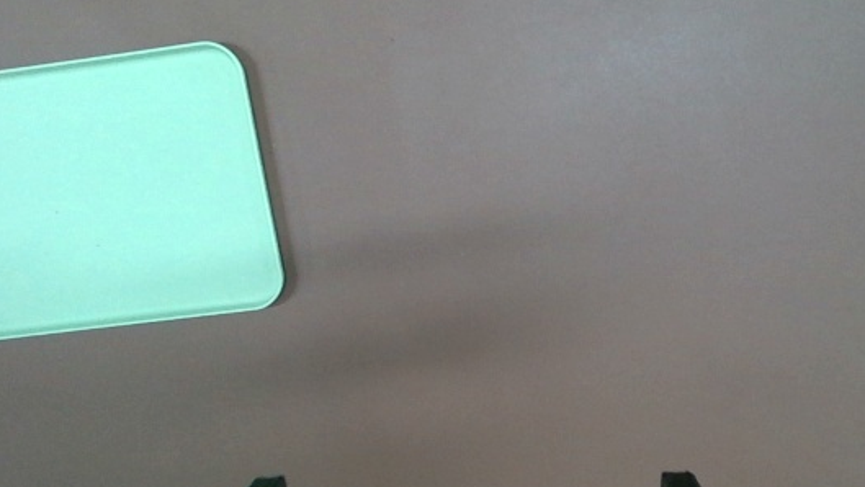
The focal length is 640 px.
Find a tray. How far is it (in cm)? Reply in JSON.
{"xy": [129, 201], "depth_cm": 63.6}
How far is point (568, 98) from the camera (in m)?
0.600
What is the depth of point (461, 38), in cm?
59.4
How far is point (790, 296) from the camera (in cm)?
62.8
